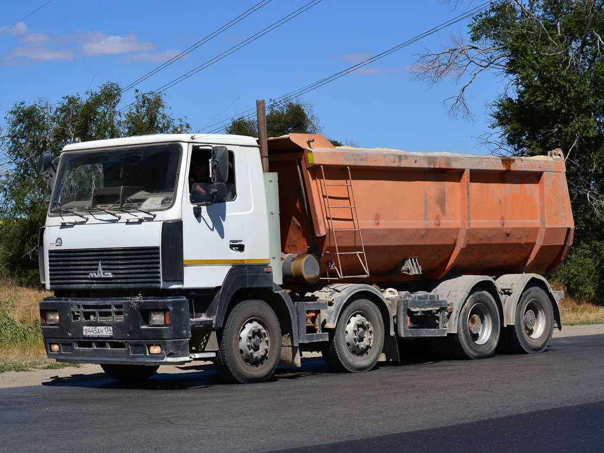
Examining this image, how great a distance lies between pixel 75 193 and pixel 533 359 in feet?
24.2

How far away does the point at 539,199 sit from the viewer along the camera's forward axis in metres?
14.2

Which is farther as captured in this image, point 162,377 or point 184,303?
point 162,377

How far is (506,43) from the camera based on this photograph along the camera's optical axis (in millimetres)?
27491

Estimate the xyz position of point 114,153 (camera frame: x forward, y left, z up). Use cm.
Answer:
(996, 231, 90)

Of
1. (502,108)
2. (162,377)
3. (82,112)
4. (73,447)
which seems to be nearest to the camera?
(73,447)

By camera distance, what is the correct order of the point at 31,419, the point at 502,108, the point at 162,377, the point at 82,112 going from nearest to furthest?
the point at 31,419
the point at 162,377
the point at 502,108
the point at 82,112

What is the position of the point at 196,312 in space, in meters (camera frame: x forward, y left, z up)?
(9.52, 1.25, -1.02)

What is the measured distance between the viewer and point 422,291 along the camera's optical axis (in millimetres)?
13053

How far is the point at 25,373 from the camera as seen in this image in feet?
38.7

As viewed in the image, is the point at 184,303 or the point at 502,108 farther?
the point at 502,108

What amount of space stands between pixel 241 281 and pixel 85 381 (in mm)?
2927

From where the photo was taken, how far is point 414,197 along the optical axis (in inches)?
478

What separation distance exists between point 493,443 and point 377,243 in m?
5.64

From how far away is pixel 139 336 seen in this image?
923 cm

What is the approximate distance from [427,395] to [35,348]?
8415 millimetres

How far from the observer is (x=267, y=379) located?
33.6 ft

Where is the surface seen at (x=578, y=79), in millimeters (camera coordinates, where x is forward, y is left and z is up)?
(26028, -8896, 4742)

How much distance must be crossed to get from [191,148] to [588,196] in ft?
65.5

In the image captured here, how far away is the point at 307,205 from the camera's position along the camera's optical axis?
1089 cm

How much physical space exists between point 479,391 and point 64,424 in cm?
441

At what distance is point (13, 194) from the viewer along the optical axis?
3493cm
